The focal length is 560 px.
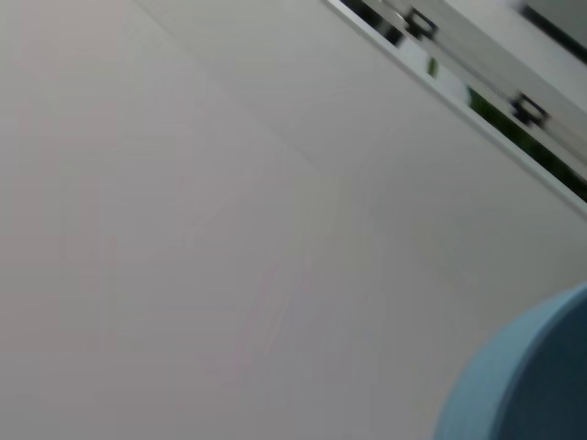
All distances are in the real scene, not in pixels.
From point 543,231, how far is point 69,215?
738 millimetres

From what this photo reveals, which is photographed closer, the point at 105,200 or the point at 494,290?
the point at 105,200

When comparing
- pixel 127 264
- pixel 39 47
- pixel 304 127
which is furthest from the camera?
pixel 304 127

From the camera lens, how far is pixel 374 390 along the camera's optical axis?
0.536m

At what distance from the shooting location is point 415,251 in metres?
0.722

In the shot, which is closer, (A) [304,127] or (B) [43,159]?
(B) [43,159]

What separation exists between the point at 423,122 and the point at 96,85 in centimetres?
57.6

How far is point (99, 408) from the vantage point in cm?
40.2

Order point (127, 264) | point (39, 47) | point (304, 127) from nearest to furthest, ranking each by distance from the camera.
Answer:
point (127, 264) → point (39, 47) → point (304, 127)

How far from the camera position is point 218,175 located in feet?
2.038

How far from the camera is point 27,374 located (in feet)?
1.293

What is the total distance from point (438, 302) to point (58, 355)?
1.436ft

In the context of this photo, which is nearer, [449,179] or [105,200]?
[105,200]

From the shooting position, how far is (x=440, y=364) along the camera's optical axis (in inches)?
23.67

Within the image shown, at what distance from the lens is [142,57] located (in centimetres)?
69.3

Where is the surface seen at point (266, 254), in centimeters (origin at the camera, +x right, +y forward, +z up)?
(-2.2, 58.0, -3.3)

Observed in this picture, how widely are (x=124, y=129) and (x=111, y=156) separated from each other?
4.6 cm

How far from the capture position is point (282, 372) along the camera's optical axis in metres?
0.496

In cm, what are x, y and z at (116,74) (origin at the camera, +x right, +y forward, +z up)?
(-19.7, 64.6, 17.0)

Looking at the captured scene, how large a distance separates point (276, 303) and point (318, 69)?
1.632ft

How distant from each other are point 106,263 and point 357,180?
38.7 centimetres

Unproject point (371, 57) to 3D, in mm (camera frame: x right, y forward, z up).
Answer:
(156, 1037, 306)

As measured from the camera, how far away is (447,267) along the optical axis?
737mm
